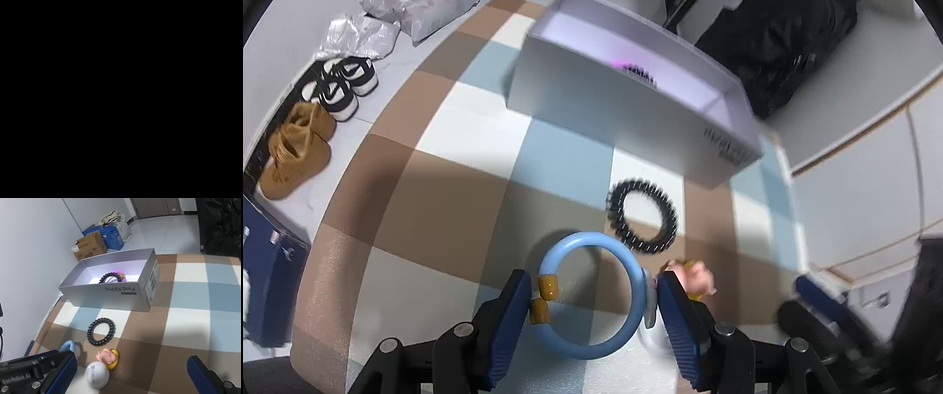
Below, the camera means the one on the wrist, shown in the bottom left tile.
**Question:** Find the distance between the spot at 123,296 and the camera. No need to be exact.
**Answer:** Roughly 20 centimeters from the viewpoint.

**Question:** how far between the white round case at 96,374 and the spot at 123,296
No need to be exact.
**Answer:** I'd say 12 centimeters.

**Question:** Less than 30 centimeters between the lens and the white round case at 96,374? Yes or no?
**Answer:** yes

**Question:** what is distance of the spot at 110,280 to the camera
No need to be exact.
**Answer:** That's 29 centimeters.

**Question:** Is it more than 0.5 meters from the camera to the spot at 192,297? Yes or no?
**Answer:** no

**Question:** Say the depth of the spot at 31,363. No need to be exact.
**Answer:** Around 10 centimeters.

